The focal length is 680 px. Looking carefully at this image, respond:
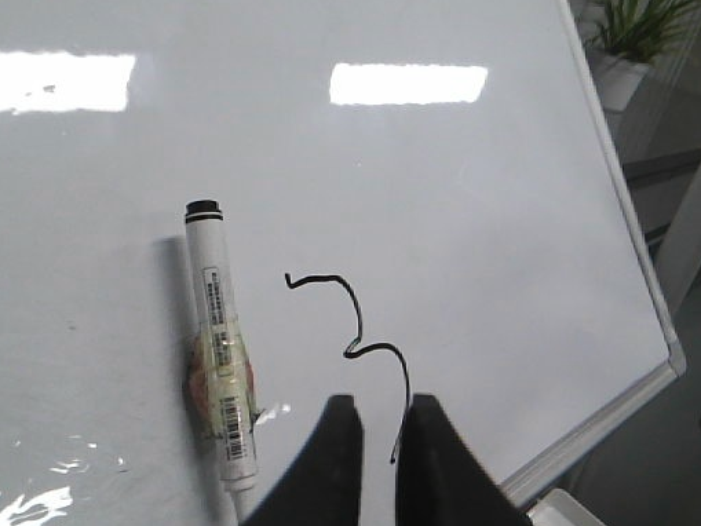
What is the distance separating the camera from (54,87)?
27.5 centimetres

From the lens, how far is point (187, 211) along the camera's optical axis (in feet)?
0.924

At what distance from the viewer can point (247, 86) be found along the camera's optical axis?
341mm

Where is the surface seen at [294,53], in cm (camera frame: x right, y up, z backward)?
(-3.0, 11.4, -36.9)

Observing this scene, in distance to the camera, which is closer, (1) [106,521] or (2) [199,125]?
(1) [106,521]

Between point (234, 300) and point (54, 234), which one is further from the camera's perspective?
point (234, 300)

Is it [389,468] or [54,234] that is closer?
[54,234]

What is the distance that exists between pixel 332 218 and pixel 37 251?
14.8 cm

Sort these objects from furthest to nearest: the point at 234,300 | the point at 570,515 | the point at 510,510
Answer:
the point at 570,515, the point at 234,300, the point at 510,510

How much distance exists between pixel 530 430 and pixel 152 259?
273mm

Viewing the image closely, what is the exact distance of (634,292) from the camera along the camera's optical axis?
23.39 inches

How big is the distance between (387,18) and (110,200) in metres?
0.236

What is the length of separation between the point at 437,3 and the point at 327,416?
0.433 metres

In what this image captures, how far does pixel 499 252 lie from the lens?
458 millimetres

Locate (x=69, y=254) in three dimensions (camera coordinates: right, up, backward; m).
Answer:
(-0.105, 0.003, -0.263)

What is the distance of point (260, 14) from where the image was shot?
1.177 ft

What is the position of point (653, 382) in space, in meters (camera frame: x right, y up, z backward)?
(0.258, -0.101, -0.570)

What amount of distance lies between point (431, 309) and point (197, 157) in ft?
0.529

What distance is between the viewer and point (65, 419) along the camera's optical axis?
0.247 m

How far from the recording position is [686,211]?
609 mm

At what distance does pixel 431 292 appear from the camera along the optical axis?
39.8 centimetres

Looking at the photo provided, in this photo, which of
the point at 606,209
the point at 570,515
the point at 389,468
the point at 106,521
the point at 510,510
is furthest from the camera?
the point at 570,515

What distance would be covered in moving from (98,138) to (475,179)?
0.259 meters
